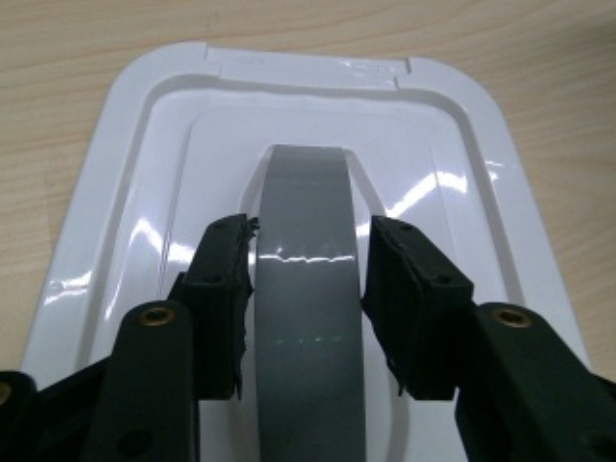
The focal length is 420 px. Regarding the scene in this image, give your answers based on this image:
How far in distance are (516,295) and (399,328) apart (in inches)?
3.38

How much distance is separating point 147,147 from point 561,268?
6.69 inches

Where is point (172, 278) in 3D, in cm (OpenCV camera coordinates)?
(-4.8, 1.6, 14.3)

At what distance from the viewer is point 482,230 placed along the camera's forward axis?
165 mm

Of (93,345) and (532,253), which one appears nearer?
(93,345)

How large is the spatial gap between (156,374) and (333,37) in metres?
0.20

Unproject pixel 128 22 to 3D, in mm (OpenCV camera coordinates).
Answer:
(-91, -106, 204)

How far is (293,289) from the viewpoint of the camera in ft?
0.29

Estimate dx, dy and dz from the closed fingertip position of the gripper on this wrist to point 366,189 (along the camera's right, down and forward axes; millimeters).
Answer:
(23, -24, 57)

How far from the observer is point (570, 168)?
0.19 metres

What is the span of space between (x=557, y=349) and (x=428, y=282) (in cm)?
2.1

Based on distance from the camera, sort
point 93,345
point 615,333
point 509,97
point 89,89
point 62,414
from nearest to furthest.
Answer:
point 62,414 → point 93,345 → point 615,333 → point 89,89 → point 509,97

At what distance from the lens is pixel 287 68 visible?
0.627 feet

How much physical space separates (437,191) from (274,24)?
0.405ft

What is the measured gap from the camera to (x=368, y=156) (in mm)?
180

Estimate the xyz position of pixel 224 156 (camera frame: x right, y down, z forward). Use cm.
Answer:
(-3.5, -3.1, 17.0)

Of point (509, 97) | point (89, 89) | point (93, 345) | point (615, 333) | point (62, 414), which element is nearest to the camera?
point (62, 414)

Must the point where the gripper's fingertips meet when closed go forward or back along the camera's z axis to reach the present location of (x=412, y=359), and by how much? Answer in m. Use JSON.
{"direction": "back", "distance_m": 0.035}

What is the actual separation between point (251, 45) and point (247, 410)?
0.563 feet

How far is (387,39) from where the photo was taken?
221mm

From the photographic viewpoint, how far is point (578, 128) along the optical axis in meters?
0.21

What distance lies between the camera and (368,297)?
10.1cm

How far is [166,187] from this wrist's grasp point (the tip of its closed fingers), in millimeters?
77

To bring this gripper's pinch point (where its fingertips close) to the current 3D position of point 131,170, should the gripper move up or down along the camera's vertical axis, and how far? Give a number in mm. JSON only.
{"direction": "up", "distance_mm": 32}

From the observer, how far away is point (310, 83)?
0.617 ft

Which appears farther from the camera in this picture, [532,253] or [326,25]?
[326,25]

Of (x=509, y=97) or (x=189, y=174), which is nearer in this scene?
(x=189, y=174)
